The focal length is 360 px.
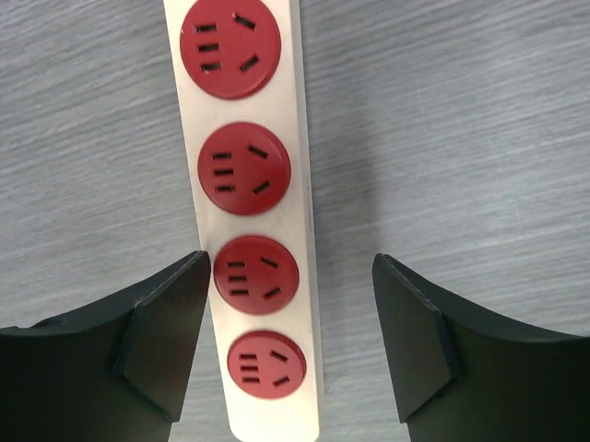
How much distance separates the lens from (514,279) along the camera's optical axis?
0.170m

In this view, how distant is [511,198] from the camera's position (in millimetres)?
160

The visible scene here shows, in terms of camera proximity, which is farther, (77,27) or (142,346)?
(77,27)

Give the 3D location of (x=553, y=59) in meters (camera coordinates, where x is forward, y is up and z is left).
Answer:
(0.143, 0.064, -0.103)

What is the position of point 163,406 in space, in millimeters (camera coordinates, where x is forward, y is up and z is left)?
(102, -53, 38)

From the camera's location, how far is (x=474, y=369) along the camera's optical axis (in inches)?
2.71

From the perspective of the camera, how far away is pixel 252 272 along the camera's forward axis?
0.148m

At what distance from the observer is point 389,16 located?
5.74 inches

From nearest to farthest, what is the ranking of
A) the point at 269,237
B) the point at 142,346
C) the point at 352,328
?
the point at 142,346 < the point at 269,237 < the point at 352,328

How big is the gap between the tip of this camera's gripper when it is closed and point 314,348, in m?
0.043

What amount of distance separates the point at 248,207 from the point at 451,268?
0.334 ft

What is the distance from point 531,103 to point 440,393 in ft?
0.416

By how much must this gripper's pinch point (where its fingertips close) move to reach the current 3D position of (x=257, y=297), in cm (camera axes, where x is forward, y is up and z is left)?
(0.2, -1.4, 1.3)

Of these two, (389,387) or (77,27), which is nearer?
(77,27)

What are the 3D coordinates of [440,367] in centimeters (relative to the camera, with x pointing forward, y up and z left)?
(8.5, -3.5, -3.4)

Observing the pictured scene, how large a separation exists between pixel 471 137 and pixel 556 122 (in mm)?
34

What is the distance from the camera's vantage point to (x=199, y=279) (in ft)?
0.453

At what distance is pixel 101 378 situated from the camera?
7.0 cm

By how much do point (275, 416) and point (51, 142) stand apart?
0.175 m

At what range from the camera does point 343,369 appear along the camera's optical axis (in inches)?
7.68

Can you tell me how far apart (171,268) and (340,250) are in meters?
0.083

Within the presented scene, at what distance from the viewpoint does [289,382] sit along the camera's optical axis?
0.163 metres

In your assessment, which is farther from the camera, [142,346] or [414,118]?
[414,118]

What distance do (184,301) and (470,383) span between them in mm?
88

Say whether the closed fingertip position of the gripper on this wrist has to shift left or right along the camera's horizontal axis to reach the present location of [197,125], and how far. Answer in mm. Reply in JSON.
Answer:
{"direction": "left", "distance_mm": 34}

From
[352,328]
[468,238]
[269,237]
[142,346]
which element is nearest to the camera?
[142,346]

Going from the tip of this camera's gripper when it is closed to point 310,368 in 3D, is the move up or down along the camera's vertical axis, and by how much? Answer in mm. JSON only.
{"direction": "down", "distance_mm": 49}
